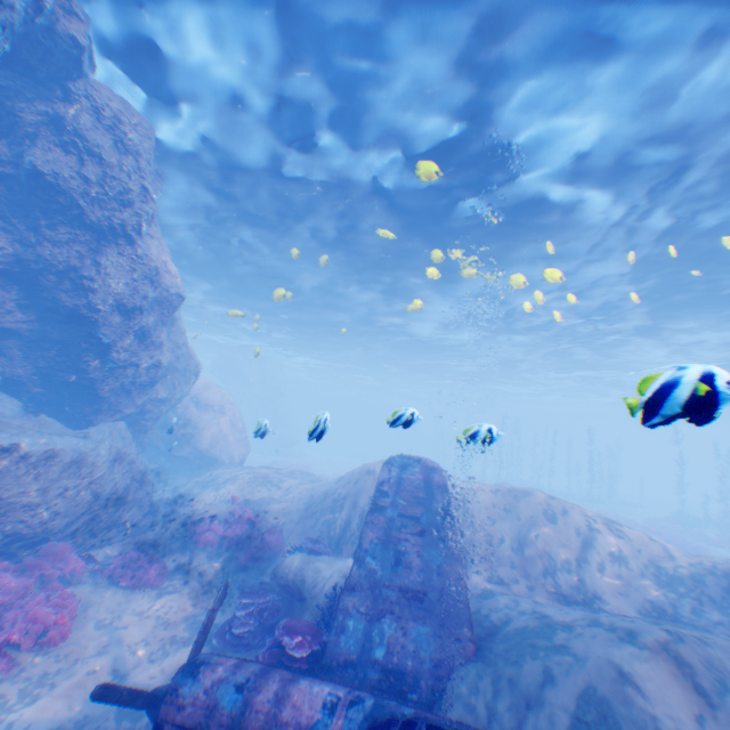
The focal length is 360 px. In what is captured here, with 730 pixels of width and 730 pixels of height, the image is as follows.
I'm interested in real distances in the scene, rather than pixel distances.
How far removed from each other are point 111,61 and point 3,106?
268 cm

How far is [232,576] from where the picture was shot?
35.0ft

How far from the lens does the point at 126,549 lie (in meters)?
11.3

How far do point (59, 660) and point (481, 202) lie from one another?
16.0 meters

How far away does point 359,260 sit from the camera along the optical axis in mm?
18266

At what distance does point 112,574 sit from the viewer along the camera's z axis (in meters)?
9.62

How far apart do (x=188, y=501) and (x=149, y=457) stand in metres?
8.90

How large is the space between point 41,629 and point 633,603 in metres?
12.1

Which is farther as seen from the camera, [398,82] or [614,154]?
[614,154]

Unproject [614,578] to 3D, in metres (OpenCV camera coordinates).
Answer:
(5.79, 4.97, 8.48)

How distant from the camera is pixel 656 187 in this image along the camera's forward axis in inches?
434

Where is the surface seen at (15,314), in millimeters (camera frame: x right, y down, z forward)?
(-9511, -1381, 9930)

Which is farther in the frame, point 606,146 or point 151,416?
point 151,416

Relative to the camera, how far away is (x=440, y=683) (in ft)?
19.3

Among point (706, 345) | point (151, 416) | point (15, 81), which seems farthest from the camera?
point (706, 345)

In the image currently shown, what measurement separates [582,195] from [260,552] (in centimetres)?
1518

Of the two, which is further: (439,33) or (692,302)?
(692,302)

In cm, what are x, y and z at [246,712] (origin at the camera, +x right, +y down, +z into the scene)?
(-155, 457, 480)

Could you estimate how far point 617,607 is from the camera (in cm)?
787

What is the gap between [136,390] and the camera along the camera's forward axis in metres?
13.0

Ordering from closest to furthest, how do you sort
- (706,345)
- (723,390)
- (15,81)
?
(723,390)
(15,81)
(706,345)

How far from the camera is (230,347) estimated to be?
1858 inches

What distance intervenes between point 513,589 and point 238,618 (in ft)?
20.5
